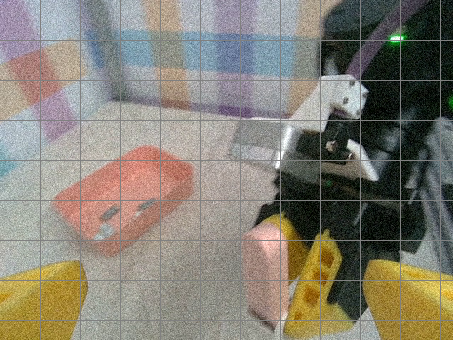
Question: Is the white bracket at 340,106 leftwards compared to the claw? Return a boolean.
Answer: False

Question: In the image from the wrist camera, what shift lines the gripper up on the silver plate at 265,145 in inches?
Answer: Right by 0.8 in, then up by 0.9 in

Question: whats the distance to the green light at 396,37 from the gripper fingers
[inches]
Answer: 6.2 in

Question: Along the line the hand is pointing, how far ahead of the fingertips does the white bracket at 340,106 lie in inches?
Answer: 2.4 in

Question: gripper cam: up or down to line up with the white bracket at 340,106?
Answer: Up

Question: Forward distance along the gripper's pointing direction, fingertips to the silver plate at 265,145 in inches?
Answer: 2.6 in

